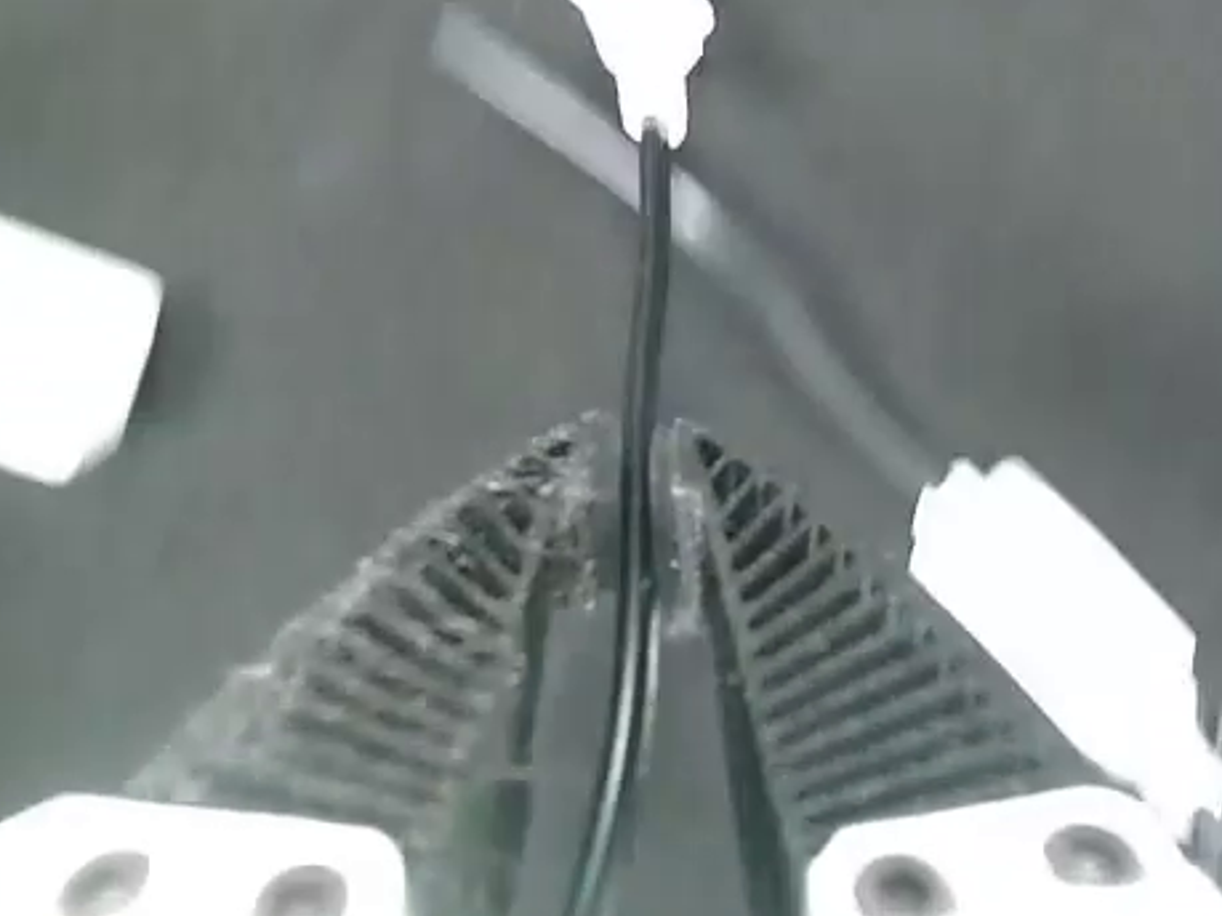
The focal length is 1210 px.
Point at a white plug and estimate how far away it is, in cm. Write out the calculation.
Position in the image: (650, 19)
Opposite edges: (601, 53), (710, 5)
Apparent span = √((710 - 601)² + (53 - 5)²) = 119 px
Real span ≈ 2.1 cm
Distance = focal length × real span / apparent span = 1210 × 2.1 / 119 = 21.4 cm
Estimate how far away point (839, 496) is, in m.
0.237
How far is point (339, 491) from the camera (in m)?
0.234
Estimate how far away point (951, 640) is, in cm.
9.6
